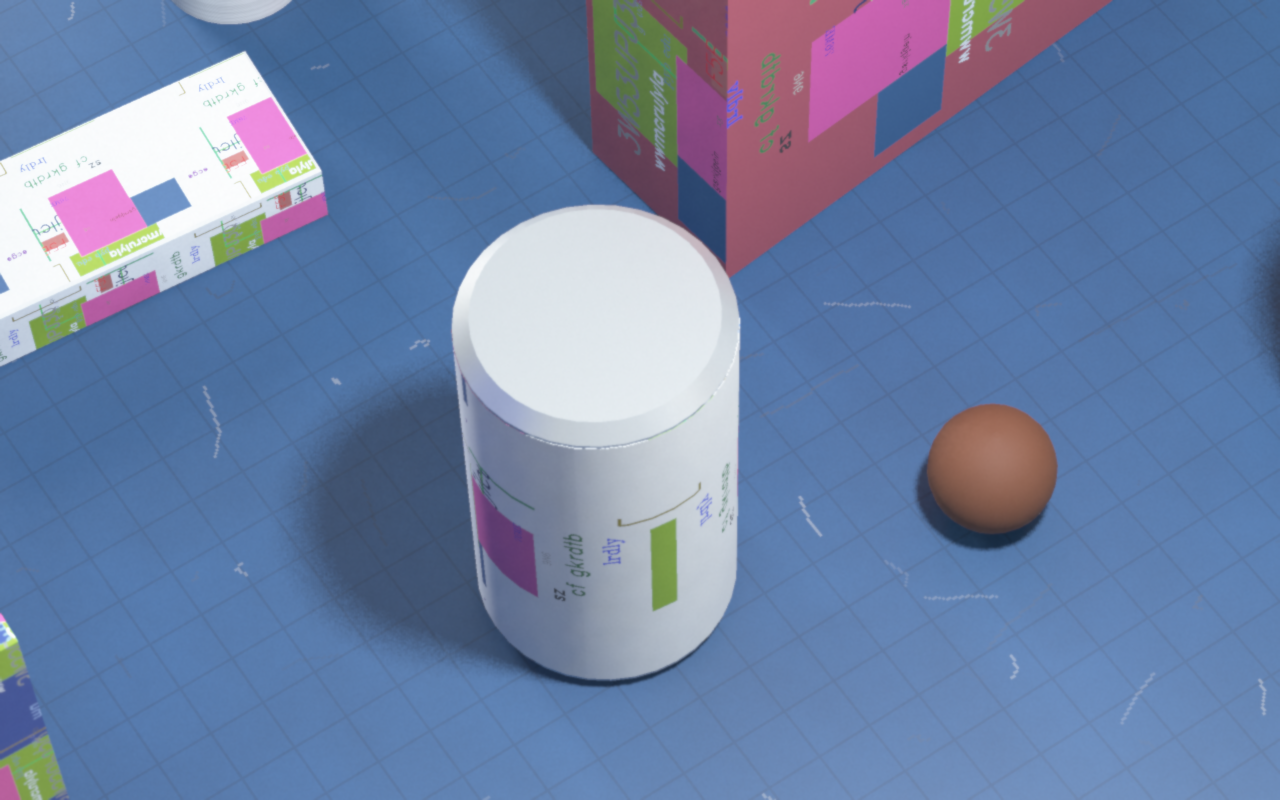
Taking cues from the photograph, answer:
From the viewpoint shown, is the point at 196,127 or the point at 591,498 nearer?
the point at 591,498

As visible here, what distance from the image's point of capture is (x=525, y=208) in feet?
3.417

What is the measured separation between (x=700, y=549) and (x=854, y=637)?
0.215 ft

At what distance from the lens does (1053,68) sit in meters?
1.063

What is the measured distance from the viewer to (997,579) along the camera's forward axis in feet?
3.212

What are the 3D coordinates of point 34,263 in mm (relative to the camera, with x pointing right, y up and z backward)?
(-159, 36, -1008)

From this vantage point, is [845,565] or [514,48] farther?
[514,48]

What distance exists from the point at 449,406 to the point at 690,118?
0.100 metres

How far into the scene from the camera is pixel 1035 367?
101.2 cm

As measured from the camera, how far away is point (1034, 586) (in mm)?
978

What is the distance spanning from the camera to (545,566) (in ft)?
3.008

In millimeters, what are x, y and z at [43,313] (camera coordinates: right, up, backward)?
(-157, 23, -1008)

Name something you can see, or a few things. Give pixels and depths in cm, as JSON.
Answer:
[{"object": "ball", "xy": [992, 468], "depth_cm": 96.1}]

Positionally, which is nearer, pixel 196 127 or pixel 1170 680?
pixel 1170 680

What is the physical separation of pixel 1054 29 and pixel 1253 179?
7.0 centimetres

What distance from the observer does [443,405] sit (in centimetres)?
100.9

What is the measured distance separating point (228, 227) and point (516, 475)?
0.170 m

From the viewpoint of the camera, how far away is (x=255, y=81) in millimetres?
1038
